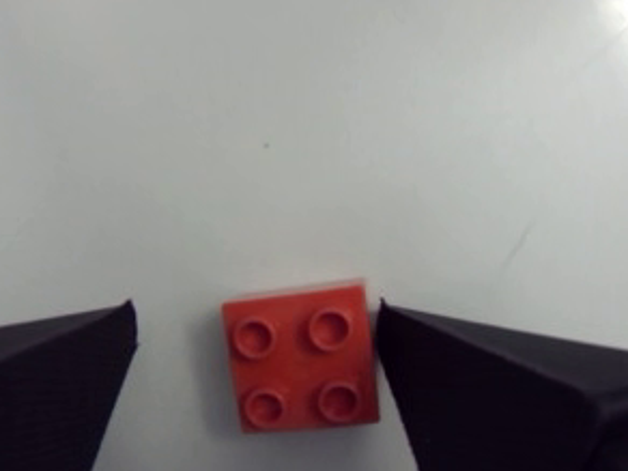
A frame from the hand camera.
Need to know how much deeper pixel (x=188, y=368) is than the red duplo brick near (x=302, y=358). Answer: 22 mm
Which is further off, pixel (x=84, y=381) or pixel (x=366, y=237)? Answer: pixel (x=366, y=237)
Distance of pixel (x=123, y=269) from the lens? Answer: 128 mm
